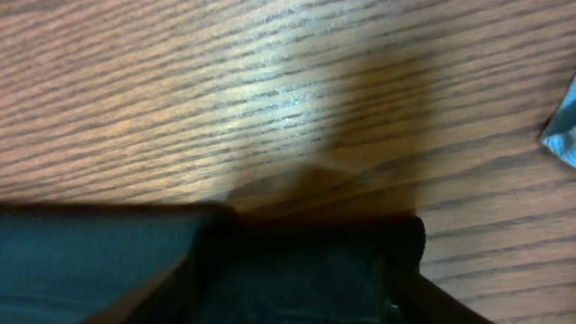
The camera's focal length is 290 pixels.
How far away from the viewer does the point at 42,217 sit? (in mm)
130 millimeters, roughly.

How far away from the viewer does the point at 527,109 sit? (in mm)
91 millimeters, roughly.

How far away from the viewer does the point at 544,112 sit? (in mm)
91 millimeters, roughly.

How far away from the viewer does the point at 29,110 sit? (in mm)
119 millimeters, roughly.

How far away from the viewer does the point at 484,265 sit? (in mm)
107 millimeters, roughly.

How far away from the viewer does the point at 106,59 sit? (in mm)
108 millimeters, roughly.

